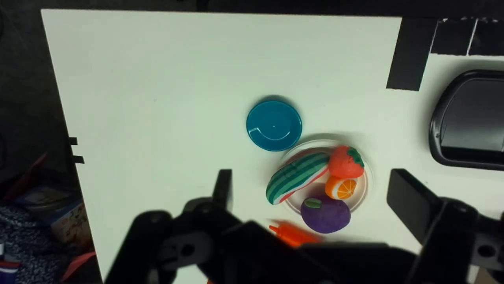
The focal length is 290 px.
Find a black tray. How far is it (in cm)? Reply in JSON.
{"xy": [472, 118], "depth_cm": 46.0}
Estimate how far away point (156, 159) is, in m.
0.594
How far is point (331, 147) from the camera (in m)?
0.514
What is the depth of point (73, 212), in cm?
102.4
